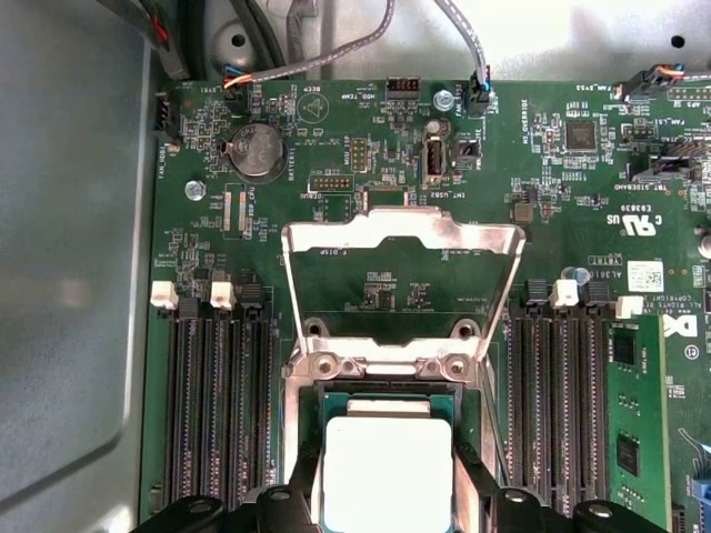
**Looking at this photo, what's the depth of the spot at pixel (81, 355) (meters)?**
0.131 meters from the camera.

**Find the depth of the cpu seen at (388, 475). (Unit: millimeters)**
About 140 millimeters from the camera.

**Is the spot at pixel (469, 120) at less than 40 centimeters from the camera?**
yes

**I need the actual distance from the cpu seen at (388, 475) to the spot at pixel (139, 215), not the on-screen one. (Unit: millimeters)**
My estimate is 127 millimeters.

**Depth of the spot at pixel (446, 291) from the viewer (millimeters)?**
Around 163 millimeters.

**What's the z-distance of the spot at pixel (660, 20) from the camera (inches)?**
Roughly 7.2 inches from the viewpoint.

